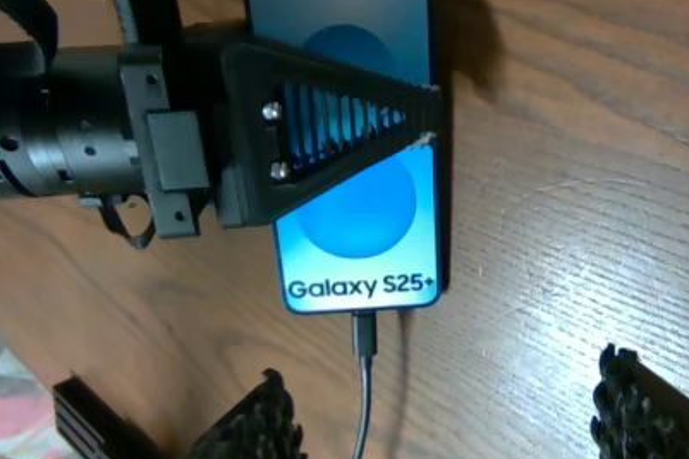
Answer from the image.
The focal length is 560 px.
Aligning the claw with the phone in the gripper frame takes 3.6 cm left and 5.4 cm up.
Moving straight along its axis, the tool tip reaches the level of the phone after 15.9 cm.
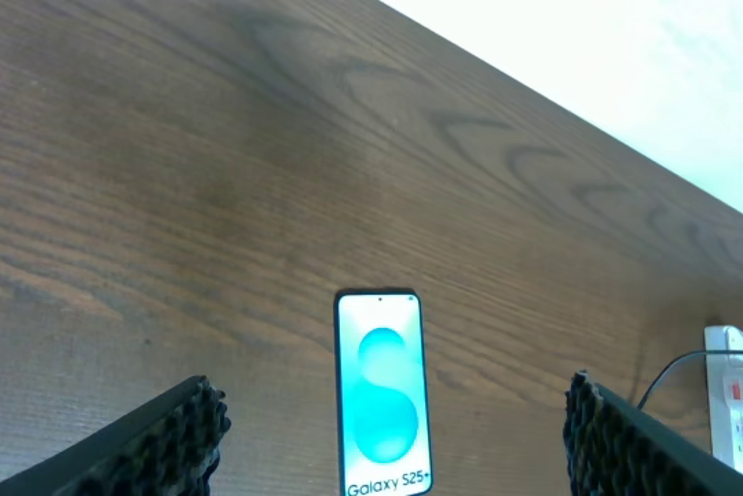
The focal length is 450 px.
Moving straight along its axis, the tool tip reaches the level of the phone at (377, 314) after 22.8 cm.
